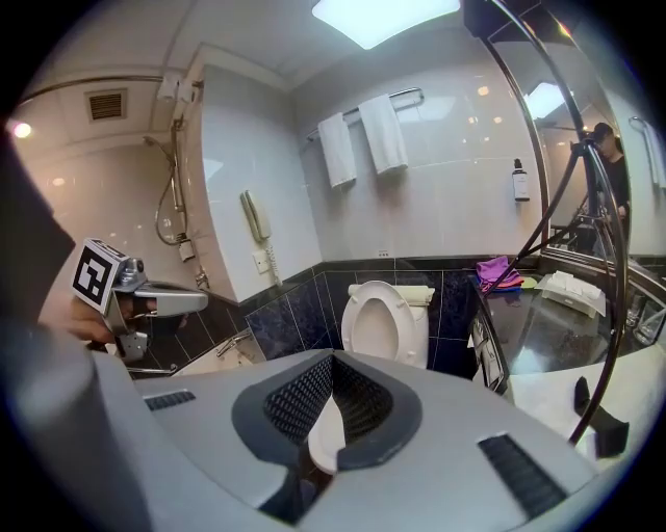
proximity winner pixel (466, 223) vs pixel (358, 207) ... Pixel (466, 223)
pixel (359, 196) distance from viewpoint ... 73.6 cm
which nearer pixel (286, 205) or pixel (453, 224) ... Pixel (453, 224)
